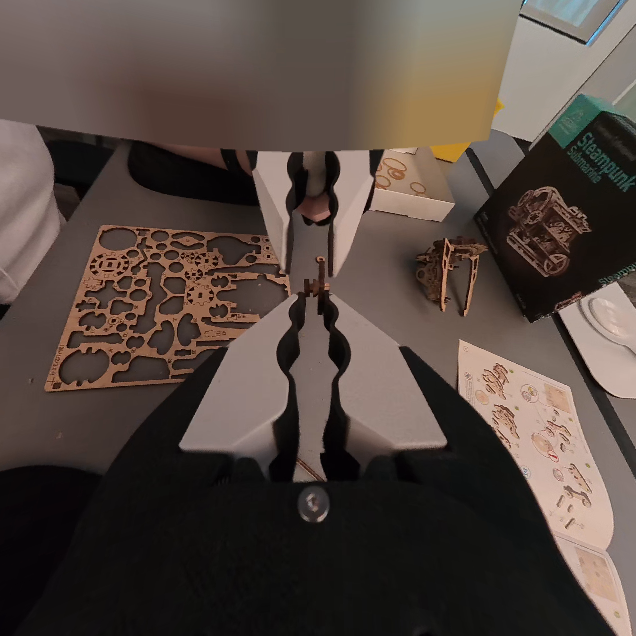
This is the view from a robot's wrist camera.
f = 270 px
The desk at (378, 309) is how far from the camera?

around 29.8 cm

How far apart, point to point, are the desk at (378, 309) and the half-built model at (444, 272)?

around 8.0 cm

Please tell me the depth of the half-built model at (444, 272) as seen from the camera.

around 28.7 cm

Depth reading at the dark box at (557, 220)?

around 31.2 cm

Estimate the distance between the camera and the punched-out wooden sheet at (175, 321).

around 23.2 cm

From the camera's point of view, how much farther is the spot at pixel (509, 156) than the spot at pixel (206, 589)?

around 56.5 cm

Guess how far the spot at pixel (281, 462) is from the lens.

around 20.1 cm

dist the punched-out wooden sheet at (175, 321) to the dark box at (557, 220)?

around 42.8 cm

